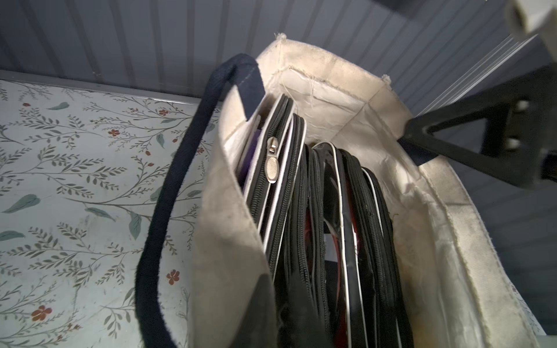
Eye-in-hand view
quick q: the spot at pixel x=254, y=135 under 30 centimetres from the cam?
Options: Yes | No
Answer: Yes
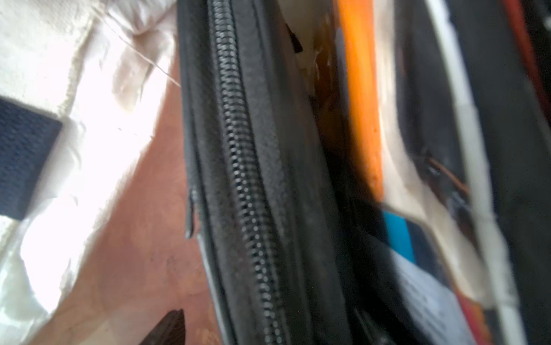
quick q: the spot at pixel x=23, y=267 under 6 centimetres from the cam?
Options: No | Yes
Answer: No
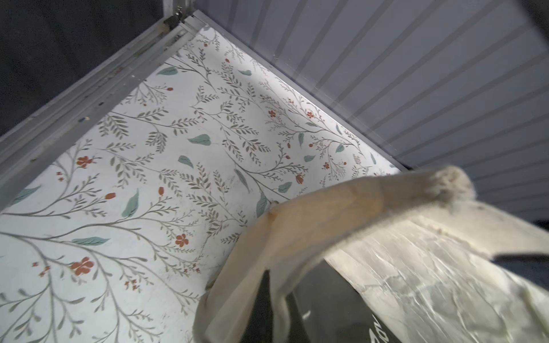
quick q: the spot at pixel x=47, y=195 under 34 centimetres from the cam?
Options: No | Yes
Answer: Yes
